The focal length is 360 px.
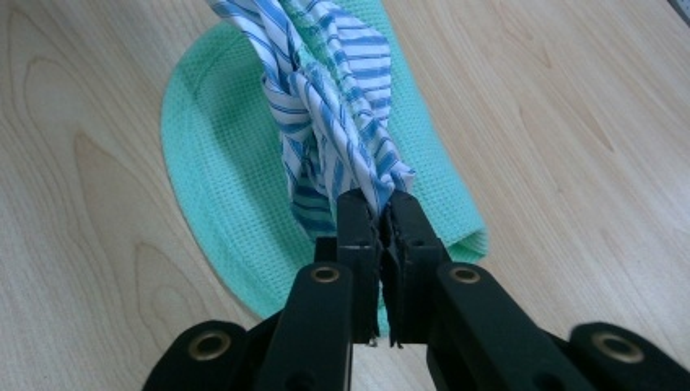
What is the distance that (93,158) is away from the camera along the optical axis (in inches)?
5.97

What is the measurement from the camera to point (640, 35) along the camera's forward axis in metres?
0.292

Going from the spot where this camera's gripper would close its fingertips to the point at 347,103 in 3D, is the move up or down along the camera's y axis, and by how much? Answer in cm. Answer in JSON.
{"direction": "up", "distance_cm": 3.2}

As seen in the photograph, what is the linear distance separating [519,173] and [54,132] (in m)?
0.238

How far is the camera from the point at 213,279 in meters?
0.149

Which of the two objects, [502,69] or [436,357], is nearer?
[436,357]

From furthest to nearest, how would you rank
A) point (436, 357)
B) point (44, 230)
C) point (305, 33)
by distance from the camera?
point (44, 230) > point (305, 33) > point (436, 357)

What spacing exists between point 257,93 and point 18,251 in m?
0.118

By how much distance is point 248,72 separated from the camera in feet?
0.601

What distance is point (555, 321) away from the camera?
18.6 centimetres

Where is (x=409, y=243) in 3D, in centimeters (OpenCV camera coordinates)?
(1.4, 1.0, 7.5)

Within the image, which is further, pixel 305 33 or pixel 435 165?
pixel 435 165

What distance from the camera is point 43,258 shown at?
0.135 meters

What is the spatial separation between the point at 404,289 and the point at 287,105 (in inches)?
2.43

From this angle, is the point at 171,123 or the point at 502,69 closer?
the point at 171,123

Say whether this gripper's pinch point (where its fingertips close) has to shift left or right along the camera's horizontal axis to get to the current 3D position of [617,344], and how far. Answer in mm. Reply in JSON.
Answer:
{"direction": "right", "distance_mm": 34}

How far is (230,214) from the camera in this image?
0.521 ft

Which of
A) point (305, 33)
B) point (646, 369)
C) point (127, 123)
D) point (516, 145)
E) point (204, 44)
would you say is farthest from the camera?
point (516, 145)

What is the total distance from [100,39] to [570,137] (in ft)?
0.911

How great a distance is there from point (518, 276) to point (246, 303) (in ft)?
0.461

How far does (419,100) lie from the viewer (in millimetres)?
182

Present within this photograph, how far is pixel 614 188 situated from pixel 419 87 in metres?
0.145

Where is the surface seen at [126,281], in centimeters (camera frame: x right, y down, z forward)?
(-8.7, 3.4, 14.0)

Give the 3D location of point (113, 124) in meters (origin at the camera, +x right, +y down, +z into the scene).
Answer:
(-0.105, -0.032, 0.159)

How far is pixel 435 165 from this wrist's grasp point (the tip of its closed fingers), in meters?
0.068

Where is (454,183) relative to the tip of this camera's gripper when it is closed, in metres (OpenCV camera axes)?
(0.044, -0.012, 0.057)

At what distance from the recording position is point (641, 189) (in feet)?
0.769
